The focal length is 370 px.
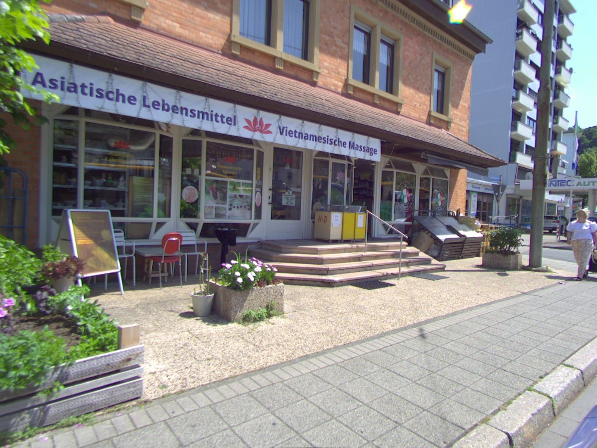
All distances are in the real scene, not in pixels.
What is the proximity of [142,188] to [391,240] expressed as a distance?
584cm

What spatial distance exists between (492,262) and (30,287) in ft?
32.4

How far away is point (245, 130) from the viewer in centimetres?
616

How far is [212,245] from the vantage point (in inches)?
292

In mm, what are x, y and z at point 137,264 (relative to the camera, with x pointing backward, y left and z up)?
(-6565, 2796, -673)

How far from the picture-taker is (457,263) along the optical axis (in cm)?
1010

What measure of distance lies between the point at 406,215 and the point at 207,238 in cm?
743

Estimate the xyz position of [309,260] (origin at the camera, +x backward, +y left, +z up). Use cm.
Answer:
(-723, -23, -68)

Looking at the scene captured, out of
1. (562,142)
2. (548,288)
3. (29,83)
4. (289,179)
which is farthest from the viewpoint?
(562,142)

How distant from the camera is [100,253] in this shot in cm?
520

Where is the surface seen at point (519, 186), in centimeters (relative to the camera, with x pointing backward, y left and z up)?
(-3259, -1986, 327)

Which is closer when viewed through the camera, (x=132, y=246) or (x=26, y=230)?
(x=26, y=230)

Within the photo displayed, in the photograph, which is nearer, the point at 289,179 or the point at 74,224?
the point at 74,224

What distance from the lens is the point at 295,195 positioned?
350 inches

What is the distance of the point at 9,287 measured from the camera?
3369 millimetres

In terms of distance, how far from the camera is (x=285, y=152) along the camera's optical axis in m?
9.88

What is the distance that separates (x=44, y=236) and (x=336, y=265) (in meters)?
4.76

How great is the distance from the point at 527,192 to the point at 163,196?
36.2 m

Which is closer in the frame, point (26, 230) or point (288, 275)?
point (26, 230)

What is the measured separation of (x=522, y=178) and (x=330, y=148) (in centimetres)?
3070

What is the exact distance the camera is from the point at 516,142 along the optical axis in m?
35.2

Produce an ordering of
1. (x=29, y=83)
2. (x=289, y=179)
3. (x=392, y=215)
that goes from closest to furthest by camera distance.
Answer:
1. (x=29, y=83)
2. (x=289, y=179)
3. (x=392, y=215)

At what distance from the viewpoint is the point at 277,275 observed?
6646mm
